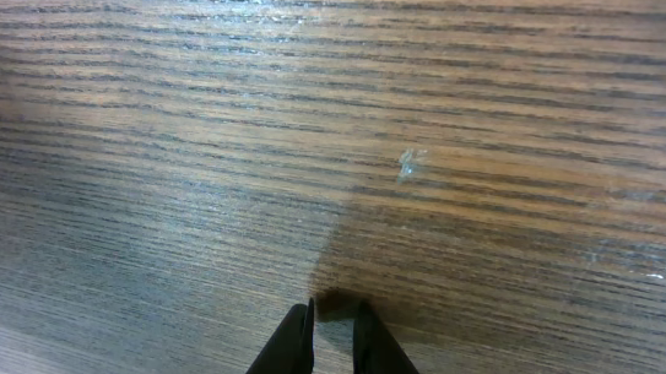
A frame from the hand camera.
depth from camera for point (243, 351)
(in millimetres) 116 millimetres
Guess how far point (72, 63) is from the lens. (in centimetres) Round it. 9 centimetres
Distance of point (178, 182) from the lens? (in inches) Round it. 4 inches
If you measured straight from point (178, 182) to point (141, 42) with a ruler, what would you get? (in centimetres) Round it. 3 centimetres
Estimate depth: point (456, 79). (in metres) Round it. 0.07 metres
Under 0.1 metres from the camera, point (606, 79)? Yes
